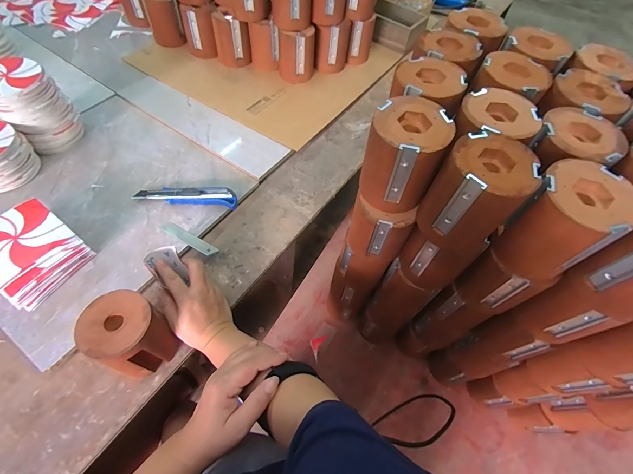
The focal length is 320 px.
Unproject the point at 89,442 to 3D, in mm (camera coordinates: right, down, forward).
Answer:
(-264, 240, 376)

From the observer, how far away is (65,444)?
0.38 m

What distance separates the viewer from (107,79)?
27.88 inches

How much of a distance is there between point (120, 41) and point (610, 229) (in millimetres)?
1011

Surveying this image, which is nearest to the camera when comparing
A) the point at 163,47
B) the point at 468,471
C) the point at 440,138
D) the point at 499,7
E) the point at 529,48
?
the point at 440,138

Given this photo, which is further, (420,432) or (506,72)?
(420,432)

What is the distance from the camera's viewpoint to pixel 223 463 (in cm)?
46.2

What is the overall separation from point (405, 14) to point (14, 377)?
1078mm

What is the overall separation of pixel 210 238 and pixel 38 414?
0.30 metres

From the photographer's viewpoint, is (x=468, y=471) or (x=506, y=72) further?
(x=468, y=471)

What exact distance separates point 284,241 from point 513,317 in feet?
1.13

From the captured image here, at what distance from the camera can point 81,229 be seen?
511 millimetres

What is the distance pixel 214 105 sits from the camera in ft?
2.27

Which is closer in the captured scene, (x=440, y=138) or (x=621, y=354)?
(x=440, y=138)

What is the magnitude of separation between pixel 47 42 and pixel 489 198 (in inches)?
39.44

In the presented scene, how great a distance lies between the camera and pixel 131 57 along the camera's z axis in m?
0.75

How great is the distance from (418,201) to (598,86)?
0.779ft

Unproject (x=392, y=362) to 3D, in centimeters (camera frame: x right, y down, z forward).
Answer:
(15.5, 25.7, 66.2)

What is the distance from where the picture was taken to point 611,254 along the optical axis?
0.959ft

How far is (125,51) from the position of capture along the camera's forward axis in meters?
0.77

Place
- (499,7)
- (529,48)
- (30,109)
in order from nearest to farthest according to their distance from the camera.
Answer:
(529,48)
(30,109)
(499,7)

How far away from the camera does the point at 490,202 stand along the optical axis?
28.0 centimetres

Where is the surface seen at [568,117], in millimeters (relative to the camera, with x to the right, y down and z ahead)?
(260, -124, 332)
